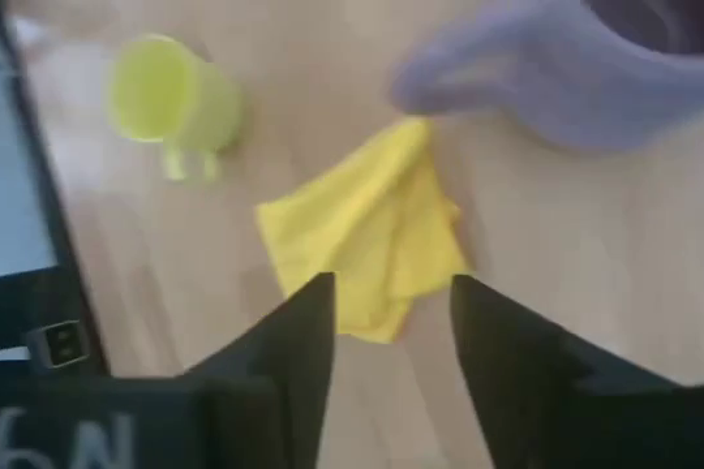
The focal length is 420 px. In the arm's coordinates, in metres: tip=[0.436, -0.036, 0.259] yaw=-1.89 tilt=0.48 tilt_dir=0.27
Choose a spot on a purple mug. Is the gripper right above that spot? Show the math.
Purple mug: at (625, 64)
Spot straight below the gripper: (450, 268)
Error right in the picture ≈ 0.059 m
Error up in the picture ≈ 0.062 m
Picture right, in the arm's axes = (cos(yaw), sin(yaw)) = (cos(-1.89), sin(-1.89)) = (-0.314, -0.949)
Picture up, in the arm's axes = (-sin(yaw), cos(yaw)) = (0.949, -0.314)
Move = error right × picture right + error up × picture up = 0.059 × (-0.314, -0.949) + 0.062 × (0.949, -0.314) = (0.040, -0.075) m
Goal = tip + move = (0.436, -0.036) + (0.040, -0.075) = (0.476, -0.111) m
Distance to move = √(0.040² + (-0.075)²) = 0.085 m
Lined up (within 0.02 m)? 0.085 ≥ 0.02, so no
